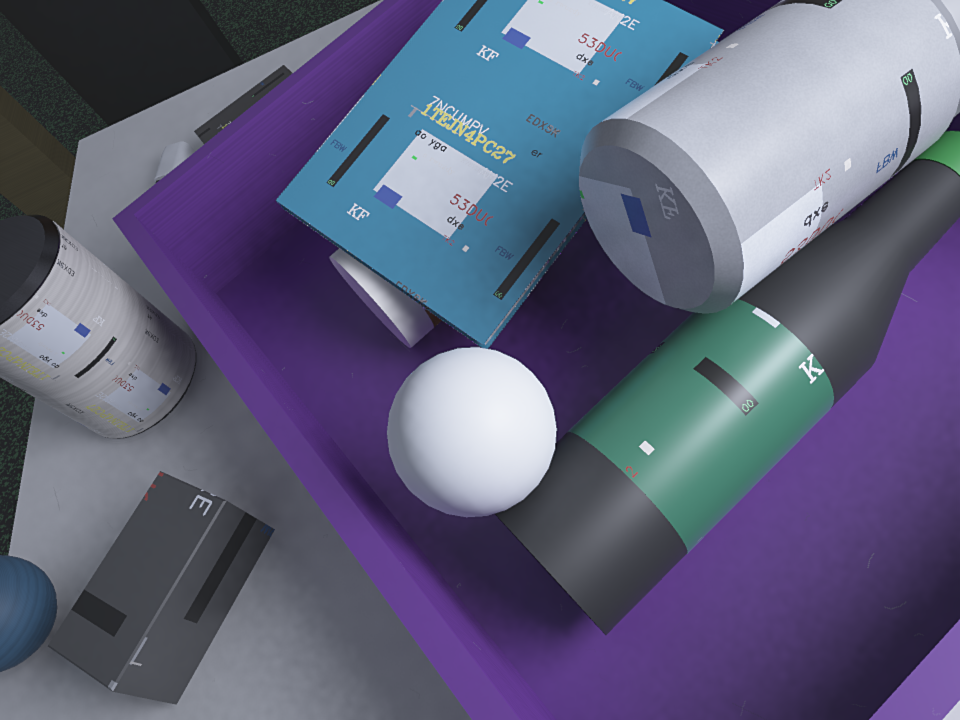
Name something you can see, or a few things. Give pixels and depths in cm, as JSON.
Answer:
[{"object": "ball", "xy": [471, 432], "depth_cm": 22.1}, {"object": "can", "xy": [85, 334], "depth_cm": 35.2}]

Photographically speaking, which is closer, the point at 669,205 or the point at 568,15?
the point at 669,205

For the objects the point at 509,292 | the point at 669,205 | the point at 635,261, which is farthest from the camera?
the point at 509,292

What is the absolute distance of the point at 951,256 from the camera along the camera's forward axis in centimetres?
30.8

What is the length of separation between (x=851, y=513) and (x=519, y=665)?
13.5cm

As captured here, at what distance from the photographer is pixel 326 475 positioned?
0.866 feet

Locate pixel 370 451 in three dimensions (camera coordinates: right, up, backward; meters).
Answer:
(-0.052, -0.044, -0.351)

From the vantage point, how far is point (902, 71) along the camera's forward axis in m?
0.232

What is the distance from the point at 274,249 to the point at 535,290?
17.7cm

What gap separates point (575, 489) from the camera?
0.244 m

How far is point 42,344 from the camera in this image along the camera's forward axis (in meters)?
0.340

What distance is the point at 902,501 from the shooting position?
0.266 metres

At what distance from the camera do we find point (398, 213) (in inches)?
12.91

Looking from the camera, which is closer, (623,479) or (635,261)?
(623,479)

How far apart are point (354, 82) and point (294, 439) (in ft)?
0.791

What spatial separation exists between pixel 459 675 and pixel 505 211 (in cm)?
19.0

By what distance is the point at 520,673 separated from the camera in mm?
278

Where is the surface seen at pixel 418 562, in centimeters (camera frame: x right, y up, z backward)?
(-2.3, -7.6, -27.7)
